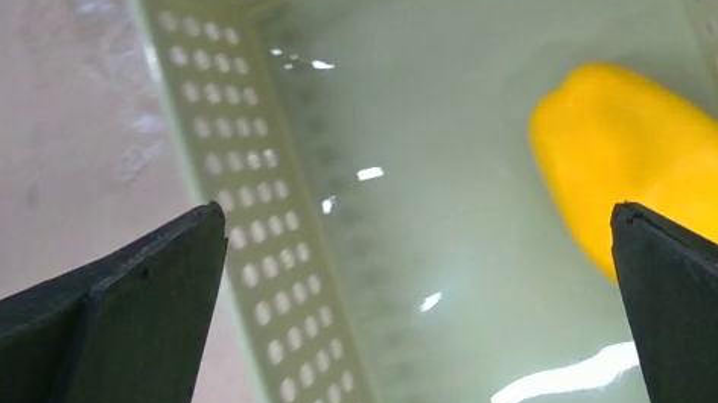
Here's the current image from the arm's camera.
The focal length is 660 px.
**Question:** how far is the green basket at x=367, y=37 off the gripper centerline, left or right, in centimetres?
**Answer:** That's 2.5 centimetres to the left.

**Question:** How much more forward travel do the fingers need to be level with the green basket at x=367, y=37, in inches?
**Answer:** Approximately 6.2 inches.

